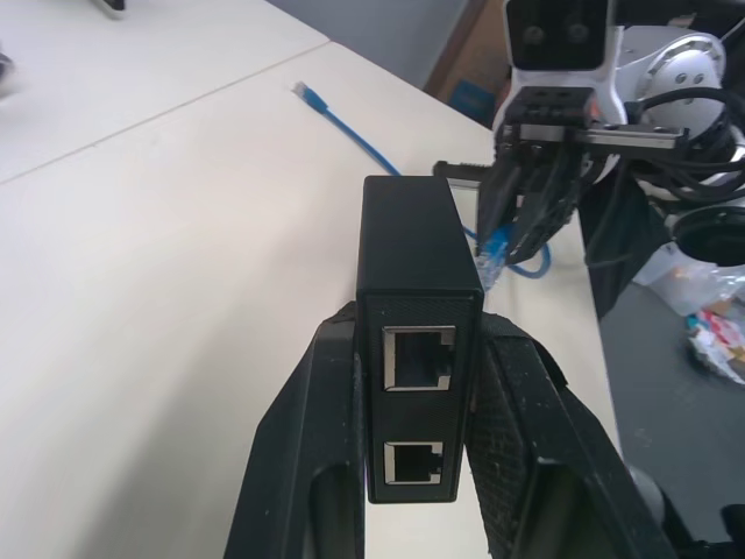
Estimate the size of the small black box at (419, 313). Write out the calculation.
Real span: about 7.3 cm
Endpoints: (416, 501), (422, 177)
Span in the image = sqrt((422 - 416)^2 + (501 - 177)^2) = 324 px
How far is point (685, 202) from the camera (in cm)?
32.0
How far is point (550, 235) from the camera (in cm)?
22.1
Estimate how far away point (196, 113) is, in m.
0.346
